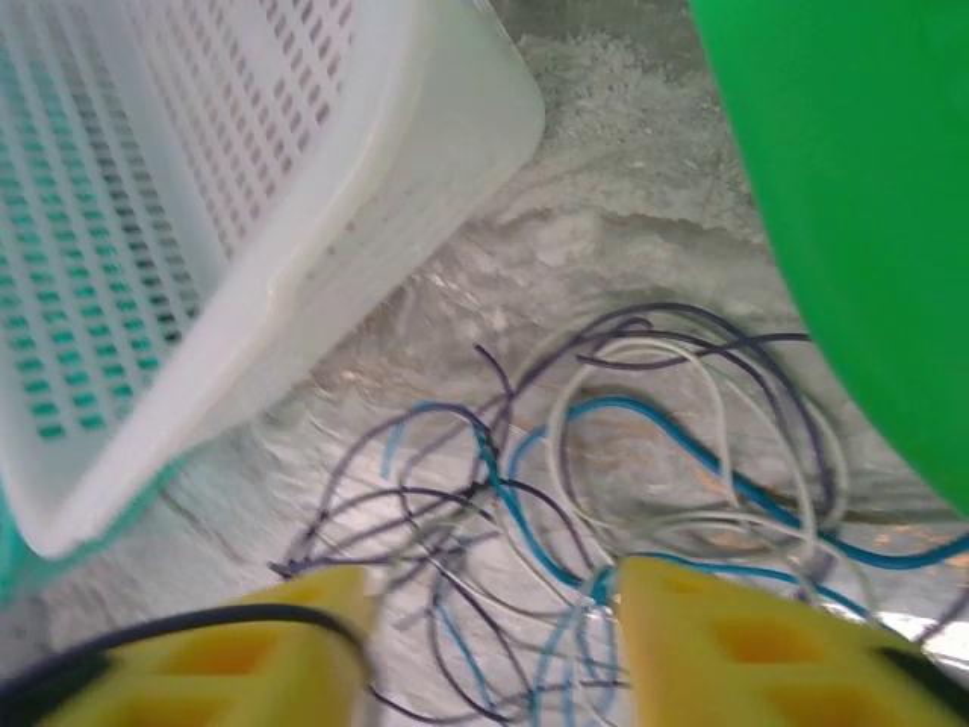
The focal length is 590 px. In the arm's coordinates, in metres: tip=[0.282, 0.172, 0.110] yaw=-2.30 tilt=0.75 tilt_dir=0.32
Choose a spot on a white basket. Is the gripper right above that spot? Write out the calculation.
White basket: pixel (230, 173)
Where the gripper would land: (702, 461)
Gap right in the image ≈ -0.222 m
Gap up in the image ≈ 0.112 m
Image right, in the arm's axes = (cos(yaw), sin(yaw)) = (cos(-2.30), sin(-2.30)) = (-0.666, -0.746)
Image up, in the arm's axes = (-sin(yaw), cos(yaw)) = (0.746, -0.666)
Move = gap right * image right + gap up * image up = -0.222 * (-0.666, -0.746) + 0.112 * (0.746, -0.666) = (0.231, 0.091) m
Target = tip + move = (0.282, 0.172) + (0.231, 0.091) = (0.513, 0.263) m
Length of the move = sqrt(0.231^2 + 0.091^2) = 0.248 m
Lined up (within 0.02 m)? 0.248 >= 0.02, so no
